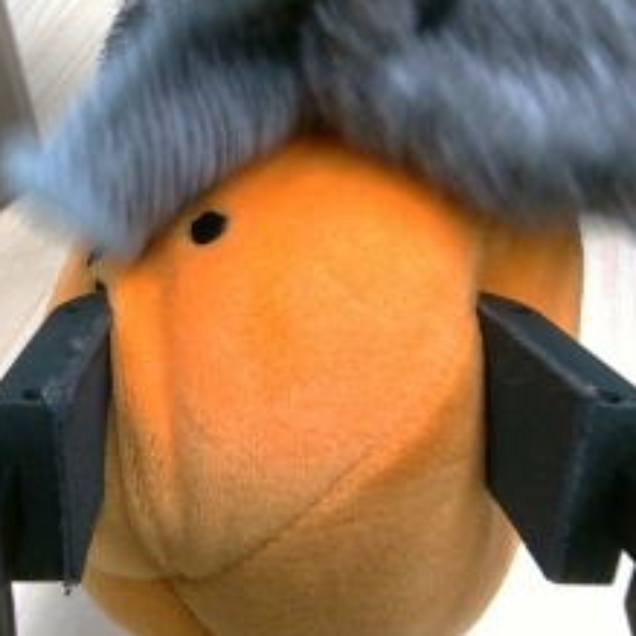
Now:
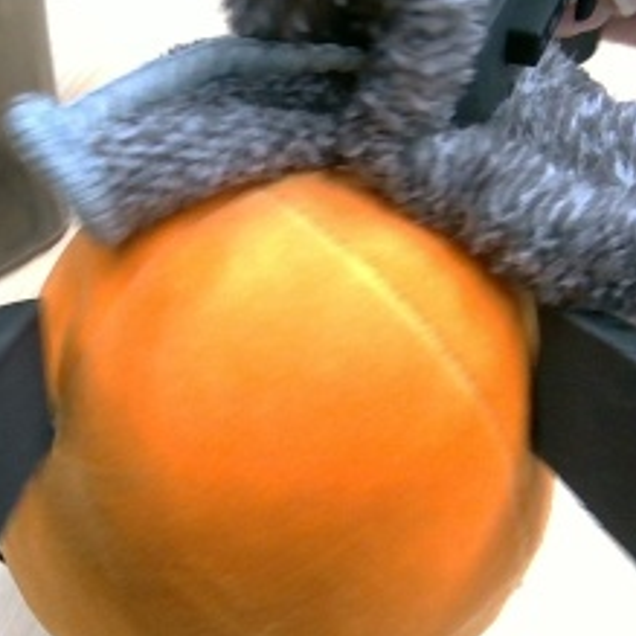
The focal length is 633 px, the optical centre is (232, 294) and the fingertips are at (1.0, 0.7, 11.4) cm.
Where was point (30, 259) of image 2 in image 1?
[7, 204]
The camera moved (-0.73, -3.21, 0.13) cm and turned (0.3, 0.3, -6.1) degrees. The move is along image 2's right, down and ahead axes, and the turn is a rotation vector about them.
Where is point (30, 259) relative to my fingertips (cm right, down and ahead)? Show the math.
In image 1: (7, 204)
Lens distortion: small
Without the rotation = (7, 204) rotated by (-0.3, -0.3, 6.1) degrees = (14, 184)
Shift in y = 184 - 259 = -75 px
Pixels from centre = 184 - 294 = -110 px
Depth = (focal length * move down - pixels from centre * move ahead) / shift = (633 * (-3.21) - (-110) * 0.13) / (-75) = (-2031.93 - (-14.3)) / (-75) = -2017.63 / (-75) = 26.9 cm
Right of the camera = (x - centre x) * depth / focal length = (30 - 232) * 26.9 / 633 = -8.6 cm
Down from the camera = (y - centre y) * depth / focal length = (259 - 294) * 26.9 / 633 = -1.5 cm
Offset = (right, down, depth) - fingertips = (-8.6, -1.5, 26.9) - (1.0, 0.7, 11.4) = (-9.6, -2.2, 15.5) cm
If I closed now, would that point be between the fingertips? no
